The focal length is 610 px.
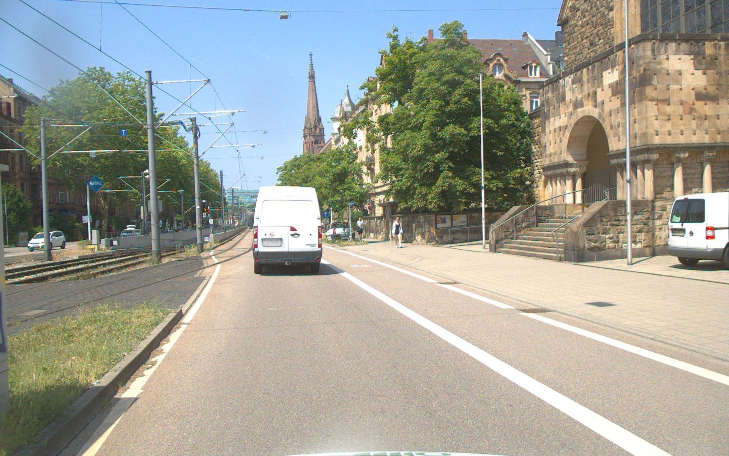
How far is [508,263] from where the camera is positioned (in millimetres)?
18874

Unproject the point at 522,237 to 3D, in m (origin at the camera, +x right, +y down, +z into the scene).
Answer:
(6.13, 0.52, 24.74)

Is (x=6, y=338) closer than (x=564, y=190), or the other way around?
(x=6, y=338)

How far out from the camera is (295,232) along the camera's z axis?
56.9ft

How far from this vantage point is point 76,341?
23.5 ft

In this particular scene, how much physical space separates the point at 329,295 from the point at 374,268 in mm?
6673

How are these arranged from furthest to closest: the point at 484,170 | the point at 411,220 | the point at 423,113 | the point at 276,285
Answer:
1. the point at 411,220
2. the point at 423,113
3. the point at 484,170
4. the point at 276,285

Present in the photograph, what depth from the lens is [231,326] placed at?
909 centimetres

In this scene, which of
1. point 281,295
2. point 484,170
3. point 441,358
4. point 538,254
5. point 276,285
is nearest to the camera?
point 441,358

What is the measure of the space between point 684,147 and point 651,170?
1329 mm

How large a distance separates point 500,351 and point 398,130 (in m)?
33.7

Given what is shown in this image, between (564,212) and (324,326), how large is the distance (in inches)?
716

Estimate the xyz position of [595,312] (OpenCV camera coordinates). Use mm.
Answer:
(3730, 1382, 10145)

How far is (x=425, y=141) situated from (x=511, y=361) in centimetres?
2694

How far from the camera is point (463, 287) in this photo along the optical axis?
1409cm

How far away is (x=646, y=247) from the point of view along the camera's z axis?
1971cm

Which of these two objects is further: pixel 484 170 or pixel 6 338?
pixel 484 170

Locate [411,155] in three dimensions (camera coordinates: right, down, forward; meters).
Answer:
(2.25, -3.59, 33.69)

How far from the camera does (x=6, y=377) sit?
4532mm

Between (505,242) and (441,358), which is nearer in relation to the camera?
(441,358)

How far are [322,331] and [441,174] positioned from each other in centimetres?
2490

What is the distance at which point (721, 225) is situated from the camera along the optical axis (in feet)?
49.1

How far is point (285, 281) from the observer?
15.5m
